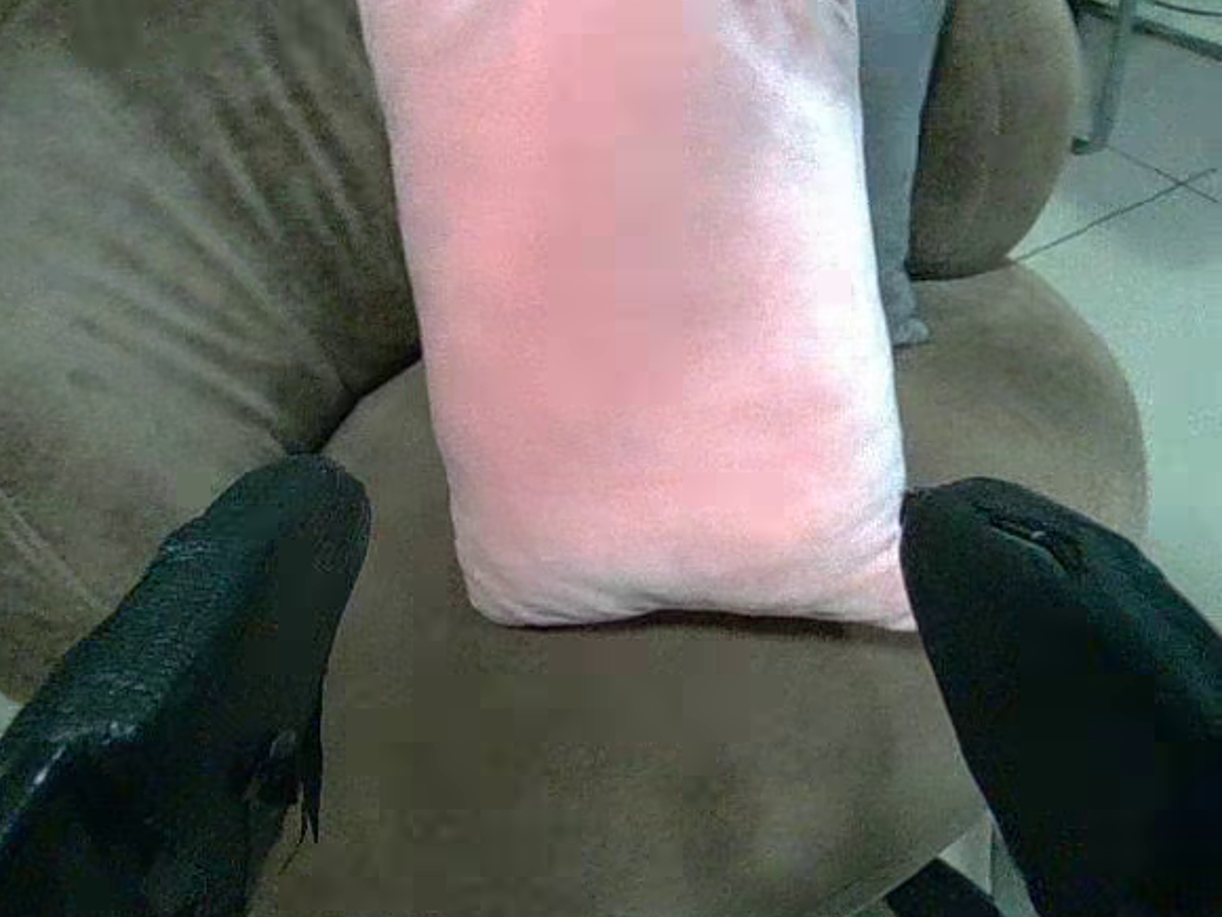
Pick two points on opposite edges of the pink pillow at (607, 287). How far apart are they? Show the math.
Physical span ≈ 24.1 cm
Opposite edges: (418, 308), (872, 259)
Span in the image = sqrt((872 - 418)^2 + (308 - 259)^2) = 457 px
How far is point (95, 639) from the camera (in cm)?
6.4
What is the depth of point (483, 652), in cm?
54.5
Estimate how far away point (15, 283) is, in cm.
48.8
